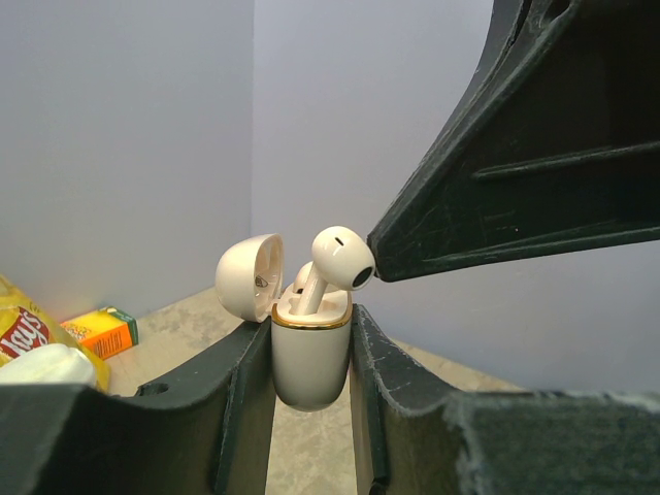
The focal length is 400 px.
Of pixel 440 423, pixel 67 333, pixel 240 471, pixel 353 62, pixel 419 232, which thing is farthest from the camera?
pixel 353 62

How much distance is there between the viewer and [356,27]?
2.249 feet

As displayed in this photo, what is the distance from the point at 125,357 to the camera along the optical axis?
619 millimetres

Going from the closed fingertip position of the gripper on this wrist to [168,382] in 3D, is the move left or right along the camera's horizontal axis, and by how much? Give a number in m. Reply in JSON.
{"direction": "left", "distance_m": 0.025}

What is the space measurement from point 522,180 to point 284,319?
75 millimetres

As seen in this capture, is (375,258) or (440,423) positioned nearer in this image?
(440,423)

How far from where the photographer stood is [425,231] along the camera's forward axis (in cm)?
10.8

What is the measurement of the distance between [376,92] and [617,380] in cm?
60.4

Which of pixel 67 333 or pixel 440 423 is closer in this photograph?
pixel 440 423

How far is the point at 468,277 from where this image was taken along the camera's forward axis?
69.7 cm

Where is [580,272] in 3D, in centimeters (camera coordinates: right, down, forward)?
(36.8, 3.3, 60.3)

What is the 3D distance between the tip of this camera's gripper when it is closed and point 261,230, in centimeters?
79.4

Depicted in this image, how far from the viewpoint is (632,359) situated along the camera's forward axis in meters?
0.596

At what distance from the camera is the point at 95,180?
0.604 m

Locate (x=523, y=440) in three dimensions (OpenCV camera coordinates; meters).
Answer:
(0.015, 0.015, 0.031)

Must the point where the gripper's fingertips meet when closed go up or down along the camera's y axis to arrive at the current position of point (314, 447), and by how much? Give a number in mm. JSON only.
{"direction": "down", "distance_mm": 217}

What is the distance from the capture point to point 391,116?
69.4cm

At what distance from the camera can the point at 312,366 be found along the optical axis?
11.0 centimetres

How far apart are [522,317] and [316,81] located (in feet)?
1.829

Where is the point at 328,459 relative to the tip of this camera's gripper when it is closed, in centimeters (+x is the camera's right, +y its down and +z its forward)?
(-0.2, 22.5, 33.0)

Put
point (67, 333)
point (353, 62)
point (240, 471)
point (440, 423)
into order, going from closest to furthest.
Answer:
point (440, 423) < point (240, 471) < point (67, 333) < point (353, 62)

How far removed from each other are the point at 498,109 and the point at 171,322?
0.727m

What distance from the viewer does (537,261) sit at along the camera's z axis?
2.068 feet

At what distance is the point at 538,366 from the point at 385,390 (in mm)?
703

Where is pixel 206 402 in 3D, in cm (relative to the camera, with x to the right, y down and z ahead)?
(-2.0, 2.4, 6.3)

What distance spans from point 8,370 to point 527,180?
43.6cm

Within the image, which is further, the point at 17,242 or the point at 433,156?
the point at 17,242
